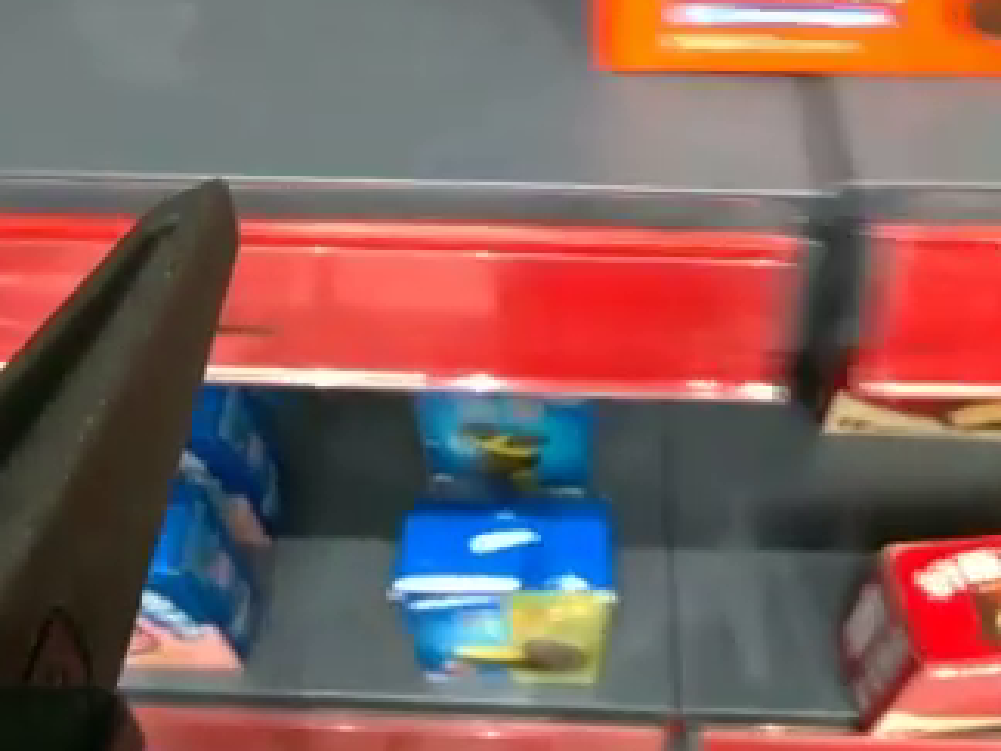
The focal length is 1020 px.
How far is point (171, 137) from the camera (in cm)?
23.6
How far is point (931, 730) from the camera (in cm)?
52.2
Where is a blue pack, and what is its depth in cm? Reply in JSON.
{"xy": [505, 588], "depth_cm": 47.0}
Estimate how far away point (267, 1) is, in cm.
26.6
